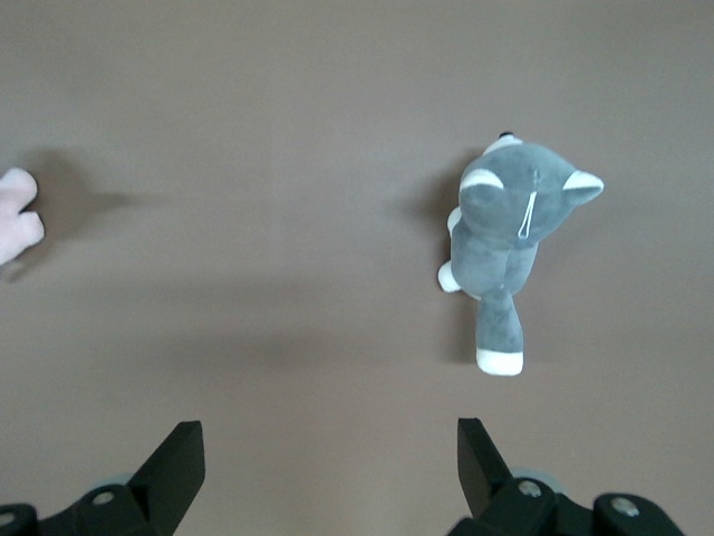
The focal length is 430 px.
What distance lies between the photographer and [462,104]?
0.559 meters

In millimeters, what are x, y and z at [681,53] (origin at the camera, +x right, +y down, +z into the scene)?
(419, -283, 559)

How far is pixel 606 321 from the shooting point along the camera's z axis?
0.596 metres

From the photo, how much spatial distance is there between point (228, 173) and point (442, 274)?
310 mm

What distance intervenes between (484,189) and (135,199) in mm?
440

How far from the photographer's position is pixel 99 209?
56.2 centimetres

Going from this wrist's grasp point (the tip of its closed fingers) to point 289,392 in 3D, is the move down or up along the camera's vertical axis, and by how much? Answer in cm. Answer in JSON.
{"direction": "down", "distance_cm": 11.0}

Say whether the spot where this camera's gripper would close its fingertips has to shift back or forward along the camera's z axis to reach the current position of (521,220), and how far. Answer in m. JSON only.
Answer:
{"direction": "forward", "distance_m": 0.266}

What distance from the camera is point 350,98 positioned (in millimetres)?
555

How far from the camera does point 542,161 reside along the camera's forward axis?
1.372 ft

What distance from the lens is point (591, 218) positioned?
58.0 centimetres

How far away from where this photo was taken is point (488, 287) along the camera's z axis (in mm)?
505

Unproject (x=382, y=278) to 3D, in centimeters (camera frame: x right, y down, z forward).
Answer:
(3.0, 1.2, 58.3)

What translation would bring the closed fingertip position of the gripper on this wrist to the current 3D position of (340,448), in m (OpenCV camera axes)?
(-0.016, 0.192, 0.445)

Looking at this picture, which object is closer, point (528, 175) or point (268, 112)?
point (528, 175)

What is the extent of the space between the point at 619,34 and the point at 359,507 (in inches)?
28.88

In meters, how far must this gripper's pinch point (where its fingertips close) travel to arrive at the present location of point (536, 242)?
0.378

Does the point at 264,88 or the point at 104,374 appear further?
the point at 104,374

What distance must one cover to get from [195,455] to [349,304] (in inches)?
17.46

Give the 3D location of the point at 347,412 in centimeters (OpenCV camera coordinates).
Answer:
(-1.7, 19.9, 60.3)

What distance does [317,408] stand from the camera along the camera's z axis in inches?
23.65

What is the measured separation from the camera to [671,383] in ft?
1.994

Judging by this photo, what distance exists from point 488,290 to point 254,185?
0.323 metres

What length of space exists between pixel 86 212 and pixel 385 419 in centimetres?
48.9

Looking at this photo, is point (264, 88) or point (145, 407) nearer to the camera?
point (264, 88)
